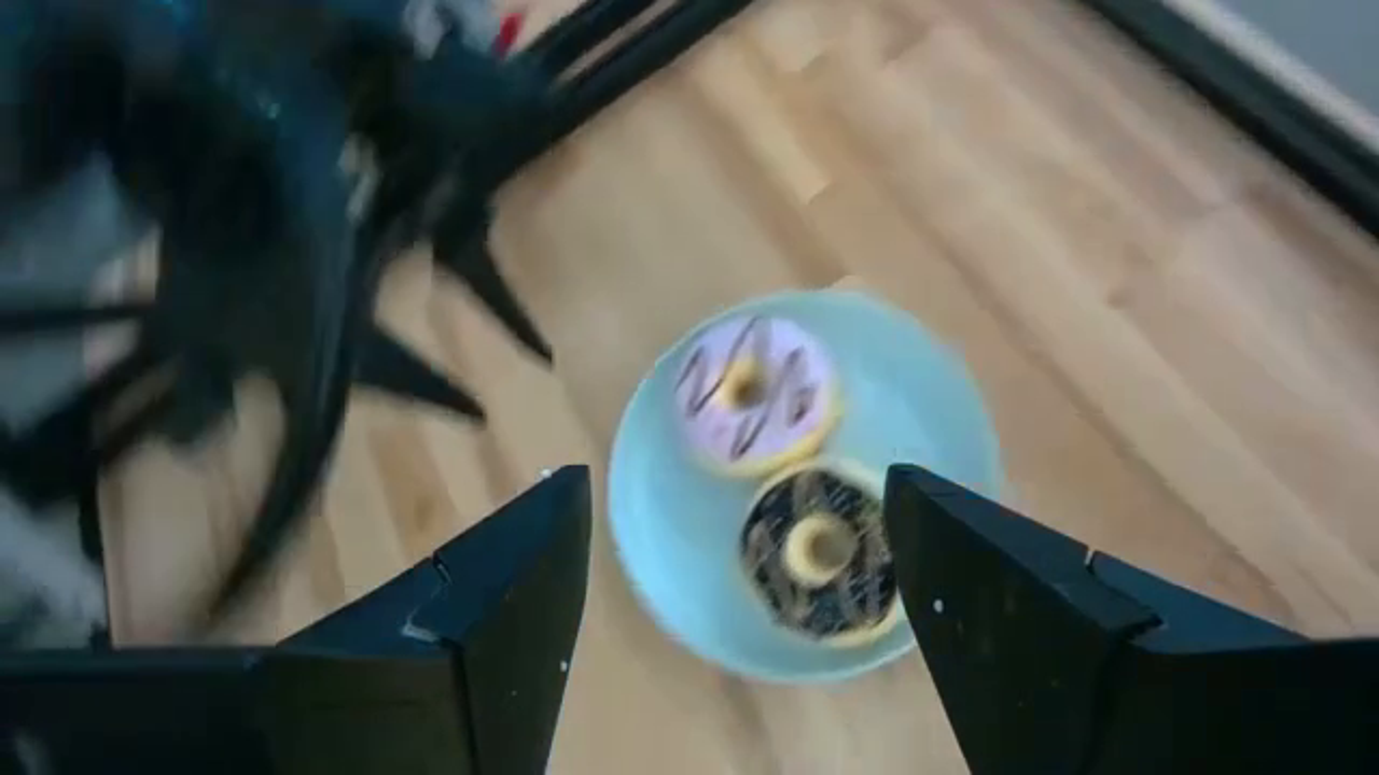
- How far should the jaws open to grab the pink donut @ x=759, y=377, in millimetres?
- ~81 millimetres
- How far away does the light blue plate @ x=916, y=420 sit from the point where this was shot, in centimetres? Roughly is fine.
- ~34 centimetres
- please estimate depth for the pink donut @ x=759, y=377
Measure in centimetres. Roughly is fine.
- ~35 centimetres
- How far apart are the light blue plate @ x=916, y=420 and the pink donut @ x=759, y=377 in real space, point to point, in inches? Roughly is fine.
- ~3 inches
